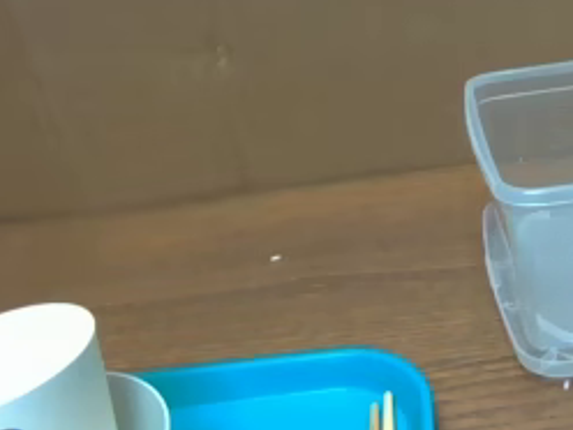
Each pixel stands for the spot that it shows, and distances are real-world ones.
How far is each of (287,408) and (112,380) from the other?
89mm

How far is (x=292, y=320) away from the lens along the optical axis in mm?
469

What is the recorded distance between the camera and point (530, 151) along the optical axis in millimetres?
474

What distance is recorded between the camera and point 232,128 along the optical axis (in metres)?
0.636

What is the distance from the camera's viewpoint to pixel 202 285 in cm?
53.3

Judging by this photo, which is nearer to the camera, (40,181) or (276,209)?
(276,209)

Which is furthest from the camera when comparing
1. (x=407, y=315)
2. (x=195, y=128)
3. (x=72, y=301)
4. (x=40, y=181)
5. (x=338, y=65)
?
(x=40, y=181)

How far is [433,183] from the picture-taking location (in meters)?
0.599

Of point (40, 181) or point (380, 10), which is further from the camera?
point (40, 181)

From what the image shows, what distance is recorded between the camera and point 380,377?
385mm

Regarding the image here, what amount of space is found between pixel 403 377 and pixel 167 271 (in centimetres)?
24.0

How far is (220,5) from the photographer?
1.927 feet

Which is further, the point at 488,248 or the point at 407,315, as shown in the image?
the point at 488,248

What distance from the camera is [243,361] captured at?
1.351 ft

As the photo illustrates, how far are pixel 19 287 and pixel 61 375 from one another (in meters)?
0.314

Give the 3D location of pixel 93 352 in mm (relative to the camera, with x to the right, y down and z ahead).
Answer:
(-76, 56, 319)

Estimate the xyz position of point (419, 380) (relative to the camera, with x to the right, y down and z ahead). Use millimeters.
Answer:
(66, 81, 365)

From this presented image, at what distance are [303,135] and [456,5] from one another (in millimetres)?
164

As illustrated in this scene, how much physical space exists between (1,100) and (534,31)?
438 millimetres

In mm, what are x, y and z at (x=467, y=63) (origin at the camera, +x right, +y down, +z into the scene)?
(144, -120, 579)

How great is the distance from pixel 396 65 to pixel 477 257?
184 mm

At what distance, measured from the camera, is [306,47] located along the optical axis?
1.945 ft

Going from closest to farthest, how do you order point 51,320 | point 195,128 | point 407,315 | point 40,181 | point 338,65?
point 51,320 < point 407,315 < point 338,65 < point 195,128 < point 40,181
